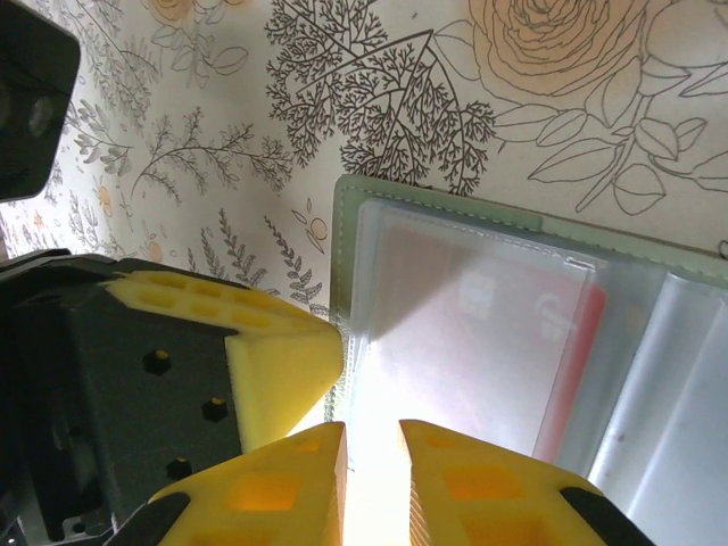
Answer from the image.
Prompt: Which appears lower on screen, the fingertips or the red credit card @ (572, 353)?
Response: the fingertips

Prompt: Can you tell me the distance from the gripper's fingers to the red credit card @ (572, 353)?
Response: 1.8 inches

